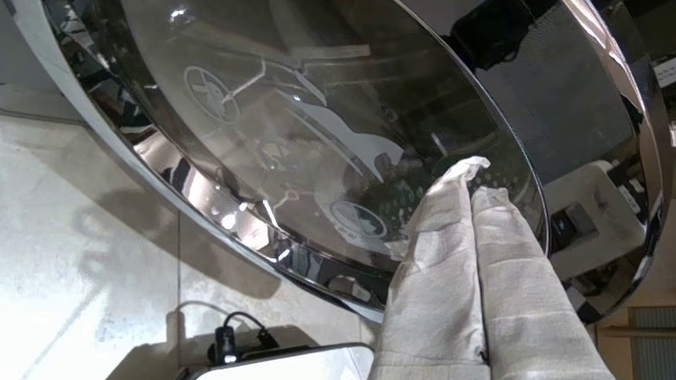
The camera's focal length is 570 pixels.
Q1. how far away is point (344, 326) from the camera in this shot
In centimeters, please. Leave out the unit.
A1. 110.1

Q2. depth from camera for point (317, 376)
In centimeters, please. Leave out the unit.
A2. 80.0

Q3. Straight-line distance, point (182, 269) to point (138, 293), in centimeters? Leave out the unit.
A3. 8.0

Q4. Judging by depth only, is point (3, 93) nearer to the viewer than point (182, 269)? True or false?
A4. True

